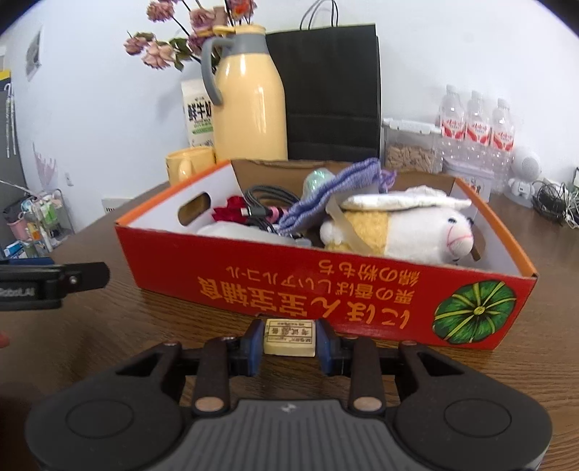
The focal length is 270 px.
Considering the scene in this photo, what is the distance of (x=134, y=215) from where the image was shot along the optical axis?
22.0 centimetres

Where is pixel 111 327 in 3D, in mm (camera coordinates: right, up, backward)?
(-158, -58, -196)

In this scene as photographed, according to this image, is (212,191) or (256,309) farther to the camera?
(212,191)

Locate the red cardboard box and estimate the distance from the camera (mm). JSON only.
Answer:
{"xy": [326, 290], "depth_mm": 167}

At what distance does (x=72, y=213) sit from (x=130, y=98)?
1020 mm

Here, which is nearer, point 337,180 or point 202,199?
point 337,180

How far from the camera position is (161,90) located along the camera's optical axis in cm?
68.2

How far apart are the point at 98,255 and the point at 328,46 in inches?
21.54

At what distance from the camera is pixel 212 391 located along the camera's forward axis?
61 mm

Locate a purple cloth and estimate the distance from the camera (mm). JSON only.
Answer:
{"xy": [326, 196], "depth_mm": 186}

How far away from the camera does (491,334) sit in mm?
147

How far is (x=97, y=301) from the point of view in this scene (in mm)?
225

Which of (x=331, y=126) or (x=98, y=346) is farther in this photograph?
(x=331, y=126)

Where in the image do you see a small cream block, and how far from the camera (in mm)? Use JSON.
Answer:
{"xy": [290, 339], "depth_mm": 124}

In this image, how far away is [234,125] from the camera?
414 millimetres

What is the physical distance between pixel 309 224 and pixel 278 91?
34.5 centimetres

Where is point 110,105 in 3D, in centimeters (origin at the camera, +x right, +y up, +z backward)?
(-73.5, 63.6, -77.8)

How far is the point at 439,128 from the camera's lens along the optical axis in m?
0.422

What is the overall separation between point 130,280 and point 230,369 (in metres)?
0.224

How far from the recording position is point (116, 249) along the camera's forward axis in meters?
0.315
